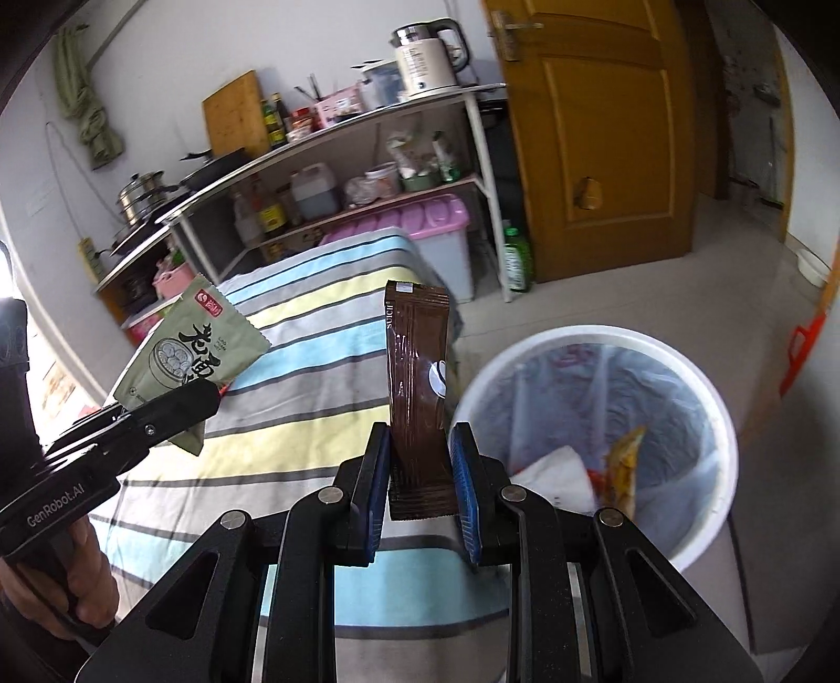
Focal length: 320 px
Prompt: A tool is carried from the yellow wrapper at (622,463) straight over to the brown sachet at (420,379). Does it head right or left in the picture?
Response: Left.

Prompt: Would tapping the yellow wrapper at (622,463) from the right move it closer to the middle of the image?
Response: Yes.

Prompt: Is the pixel column number of the white trash bin at (648,403) higher than that of the image's centre column?
Response: Yes.

